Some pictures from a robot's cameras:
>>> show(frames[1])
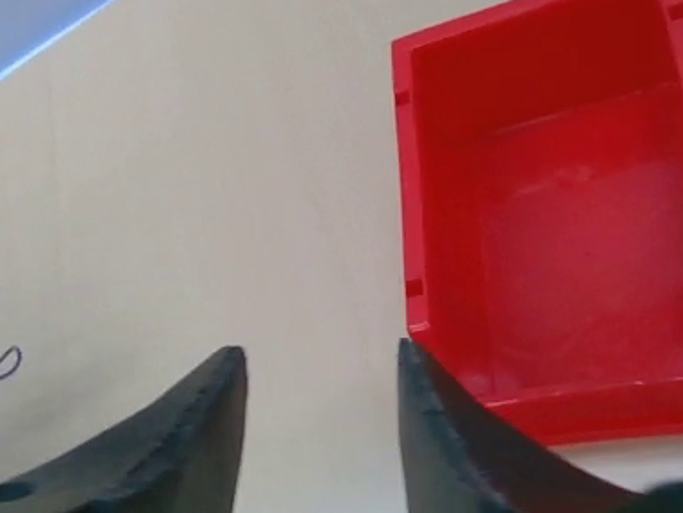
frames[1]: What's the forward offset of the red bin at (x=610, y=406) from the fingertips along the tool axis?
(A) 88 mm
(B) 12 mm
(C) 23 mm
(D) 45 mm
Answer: D
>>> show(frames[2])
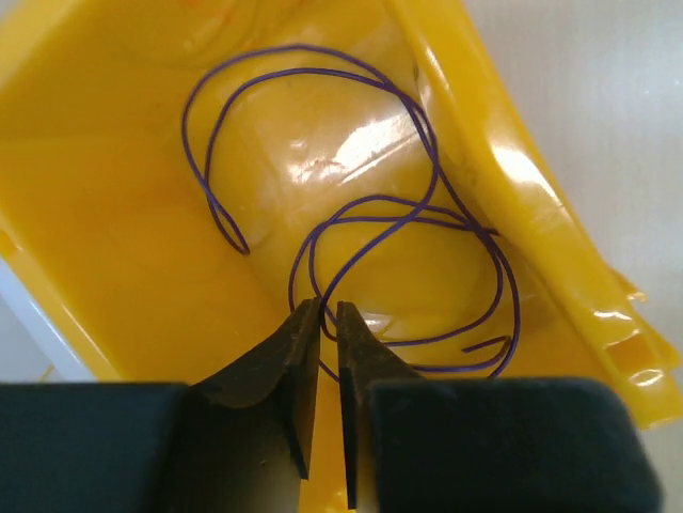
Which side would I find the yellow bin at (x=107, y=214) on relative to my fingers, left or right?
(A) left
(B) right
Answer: A
